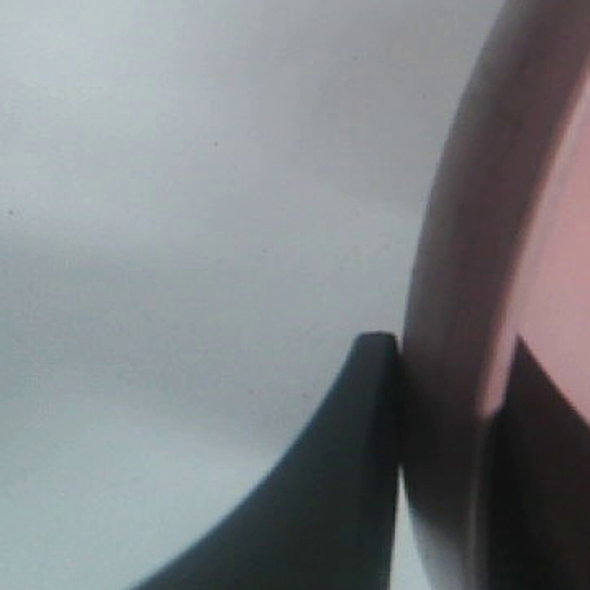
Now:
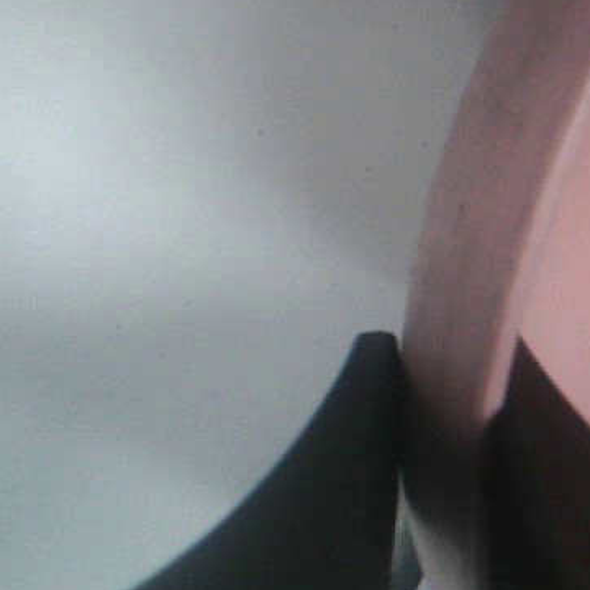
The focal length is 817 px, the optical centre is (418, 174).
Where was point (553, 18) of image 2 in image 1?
moved
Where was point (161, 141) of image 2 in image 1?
out of view
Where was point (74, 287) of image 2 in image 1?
out of view
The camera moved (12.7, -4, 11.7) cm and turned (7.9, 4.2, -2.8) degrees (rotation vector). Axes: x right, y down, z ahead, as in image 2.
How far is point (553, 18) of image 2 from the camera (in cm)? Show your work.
In image 1: it moved, so can't triangulate
Depth ≈ 8.8 cm
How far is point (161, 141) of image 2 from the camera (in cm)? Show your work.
In image 1: out of view, so can't triangulate
Depth ≈ 19.8 cm
